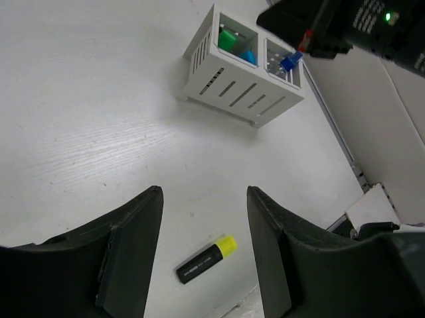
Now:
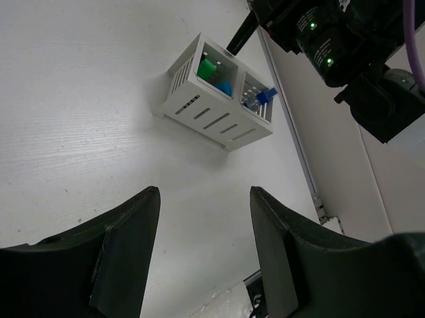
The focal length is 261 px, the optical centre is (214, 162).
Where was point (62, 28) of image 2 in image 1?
[75, 25]
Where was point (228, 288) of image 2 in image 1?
hidden
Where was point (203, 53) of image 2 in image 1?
[220, 25]
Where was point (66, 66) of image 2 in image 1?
[85, 62]
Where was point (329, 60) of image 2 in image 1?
moved
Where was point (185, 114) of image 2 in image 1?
[209, 93]
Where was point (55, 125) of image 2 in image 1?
[84, 121]
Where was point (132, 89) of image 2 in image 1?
[152, 76]
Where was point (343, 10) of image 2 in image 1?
out of view
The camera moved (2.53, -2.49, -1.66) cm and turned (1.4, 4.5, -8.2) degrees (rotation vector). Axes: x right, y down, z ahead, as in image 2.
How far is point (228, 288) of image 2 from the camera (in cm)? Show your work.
Same point in image 1: hidden, so can't triangulate
Depth ≈ 48.9 cm
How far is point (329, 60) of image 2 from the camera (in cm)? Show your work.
Same point in image 1: it moved, so can't triangulate
Depth ≈ 29.2 cm
